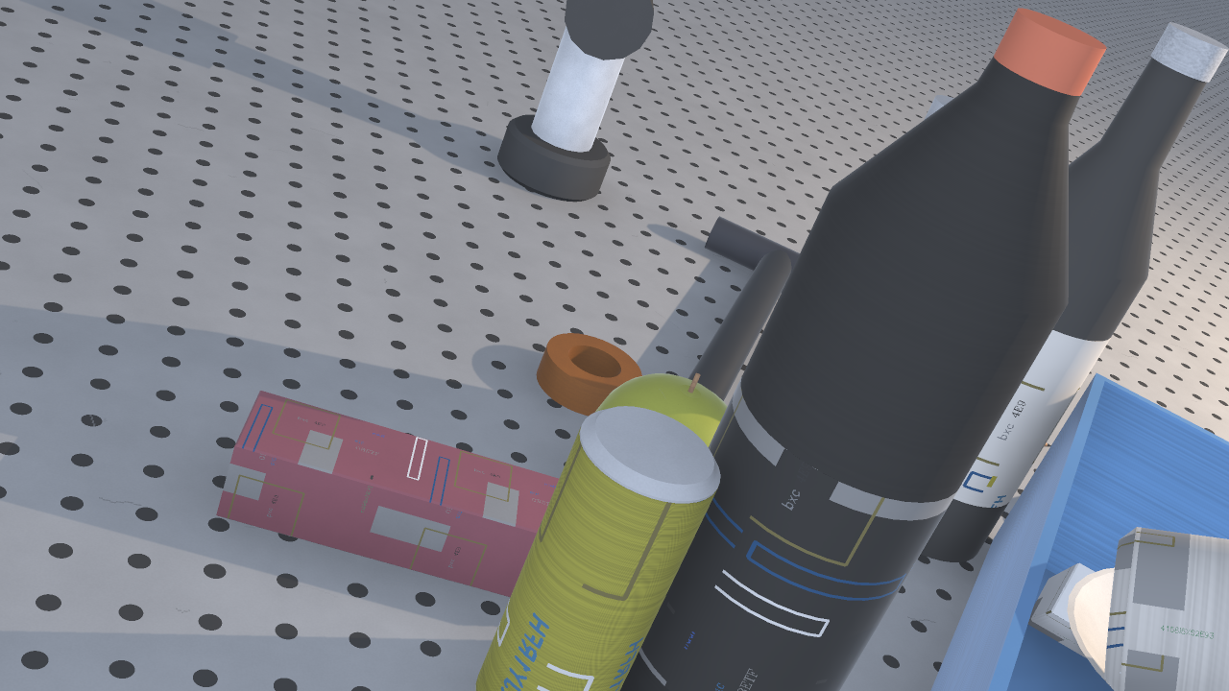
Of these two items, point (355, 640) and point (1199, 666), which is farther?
point (355, 640)

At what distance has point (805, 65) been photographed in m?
1.625

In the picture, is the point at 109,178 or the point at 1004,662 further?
the point at 109,178

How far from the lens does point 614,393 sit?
0.649 metres

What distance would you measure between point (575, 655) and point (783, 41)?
1341 mm

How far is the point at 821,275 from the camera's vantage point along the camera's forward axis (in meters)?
0.436

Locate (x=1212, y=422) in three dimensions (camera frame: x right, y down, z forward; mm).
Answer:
(484, 63, 1065)

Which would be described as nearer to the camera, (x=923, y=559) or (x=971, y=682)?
(x=971, y=682)

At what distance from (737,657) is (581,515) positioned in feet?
0.274

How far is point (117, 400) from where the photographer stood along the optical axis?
598 mm

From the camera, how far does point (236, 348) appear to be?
667mm

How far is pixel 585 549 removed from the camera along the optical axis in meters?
0.458

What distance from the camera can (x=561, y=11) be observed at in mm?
1438

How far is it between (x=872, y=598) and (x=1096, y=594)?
183mm

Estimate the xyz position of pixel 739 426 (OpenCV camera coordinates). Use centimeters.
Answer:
(4.5, 2.9, 46.9)

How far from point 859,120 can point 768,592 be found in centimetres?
110.3

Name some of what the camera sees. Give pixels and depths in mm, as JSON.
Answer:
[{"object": "box", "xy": [384, 494], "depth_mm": 550}]

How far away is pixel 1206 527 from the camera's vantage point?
0.714 meters
